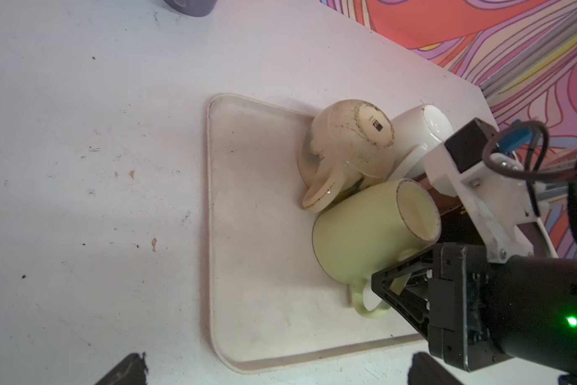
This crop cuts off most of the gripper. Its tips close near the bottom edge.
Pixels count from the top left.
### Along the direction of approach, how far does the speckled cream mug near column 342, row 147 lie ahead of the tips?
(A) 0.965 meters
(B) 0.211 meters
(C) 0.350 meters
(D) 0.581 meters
(B)

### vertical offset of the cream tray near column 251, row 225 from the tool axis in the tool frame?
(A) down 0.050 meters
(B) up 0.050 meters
(A)

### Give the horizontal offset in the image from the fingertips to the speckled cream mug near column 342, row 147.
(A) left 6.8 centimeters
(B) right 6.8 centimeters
(B)

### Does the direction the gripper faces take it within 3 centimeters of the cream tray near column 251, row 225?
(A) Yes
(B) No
(B)

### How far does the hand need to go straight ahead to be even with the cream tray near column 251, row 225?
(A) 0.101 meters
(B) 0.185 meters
(B)

